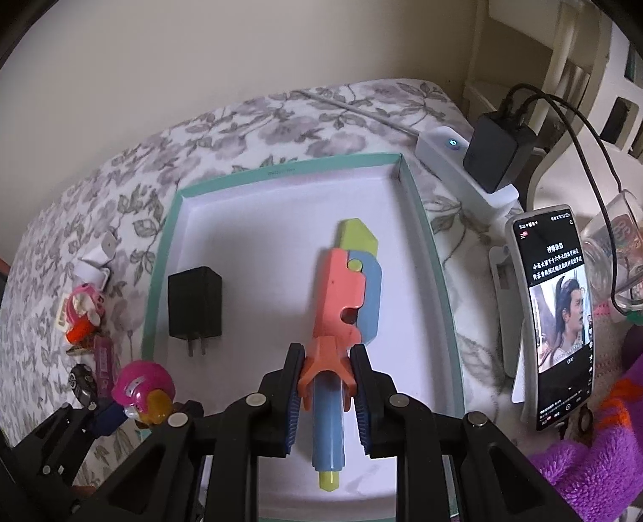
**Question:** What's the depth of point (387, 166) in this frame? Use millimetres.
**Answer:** Its depth is about 232 millimetres.

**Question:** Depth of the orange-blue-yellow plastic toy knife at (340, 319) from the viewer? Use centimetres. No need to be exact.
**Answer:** Roughly 16 centimetres from the viewpoint.

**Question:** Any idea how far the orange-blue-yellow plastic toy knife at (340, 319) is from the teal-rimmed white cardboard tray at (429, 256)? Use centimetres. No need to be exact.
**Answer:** Around 8 centimetres.

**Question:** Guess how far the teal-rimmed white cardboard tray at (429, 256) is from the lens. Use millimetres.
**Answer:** Looks like 181 millimetres.

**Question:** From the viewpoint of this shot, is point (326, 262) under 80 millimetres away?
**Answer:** no

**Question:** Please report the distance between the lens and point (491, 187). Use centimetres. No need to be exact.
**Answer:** 18 centimetres.

